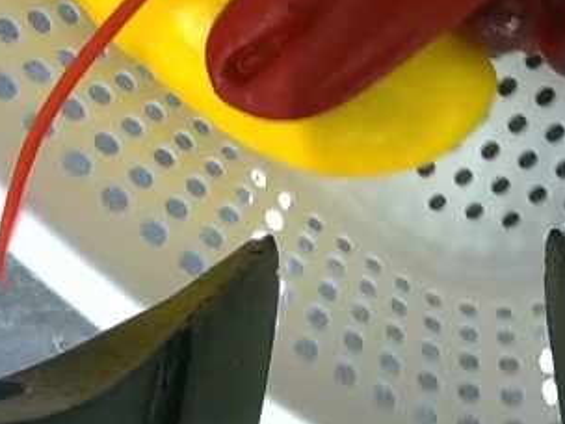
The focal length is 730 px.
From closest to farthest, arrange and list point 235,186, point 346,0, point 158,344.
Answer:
point 158,344
point 346,0
point 235,186

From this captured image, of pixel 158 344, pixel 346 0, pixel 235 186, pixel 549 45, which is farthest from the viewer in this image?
pixel 235 186

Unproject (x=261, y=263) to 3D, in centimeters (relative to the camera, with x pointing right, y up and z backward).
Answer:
(-0.3, -0.9, -13.6)

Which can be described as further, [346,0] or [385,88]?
[385,88]

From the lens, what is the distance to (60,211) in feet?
0.543

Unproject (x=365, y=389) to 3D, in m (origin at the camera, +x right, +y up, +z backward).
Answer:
(0.021, -0.045, -0.186)

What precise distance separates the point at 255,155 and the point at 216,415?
4.97 inches

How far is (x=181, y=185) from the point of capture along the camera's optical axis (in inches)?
7.68

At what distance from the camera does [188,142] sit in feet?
0.687

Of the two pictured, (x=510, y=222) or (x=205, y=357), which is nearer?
(x=205, y=357)

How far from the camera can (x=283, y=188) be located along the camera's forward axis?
0.225 m

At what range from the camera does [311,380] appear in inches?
7.04

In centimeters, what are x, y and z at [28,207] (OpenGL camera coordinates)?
(-5.1, 0.1, -16.2)

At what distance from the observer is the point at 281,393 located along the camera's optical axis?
171 mm

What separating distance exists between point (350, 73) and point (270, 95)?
1.8cm

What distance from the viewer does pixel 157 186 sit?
18.8 centimetres

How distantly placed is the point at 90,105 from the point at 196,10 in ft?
0.135

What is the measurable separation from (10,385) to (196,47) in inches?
4.06

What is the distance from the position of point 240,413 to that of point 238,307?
0.017m

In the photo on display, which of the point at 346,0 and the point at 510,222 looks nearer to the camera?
the point at 346,0

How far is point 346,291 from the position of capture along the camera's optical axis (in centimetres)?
21.1

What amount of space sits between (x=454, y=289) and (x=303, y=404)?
0.080 meters

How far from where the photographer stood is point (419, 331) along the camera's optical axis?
0.697 feet
